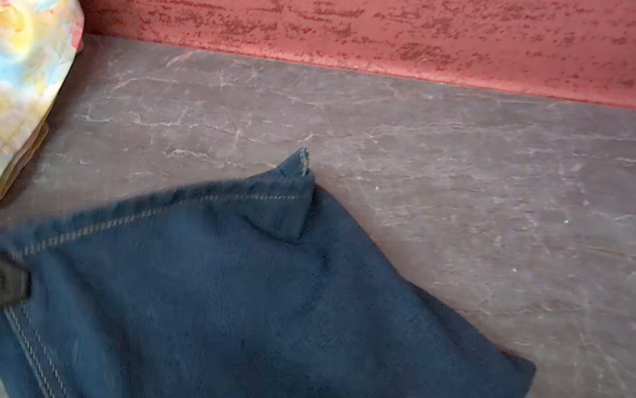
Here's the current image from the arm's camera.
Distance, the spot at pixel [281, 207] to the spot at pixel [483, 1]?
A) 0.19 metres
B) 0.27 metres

B

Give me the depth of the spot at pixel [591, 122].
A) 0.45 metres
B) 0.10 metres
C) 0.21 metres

A

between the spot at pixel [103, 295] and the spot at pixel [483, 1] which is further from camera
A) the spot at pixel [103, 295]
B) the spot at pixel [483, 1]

B

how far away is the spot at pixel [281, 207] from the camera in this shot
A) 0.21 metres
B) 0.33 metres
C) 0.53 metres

B

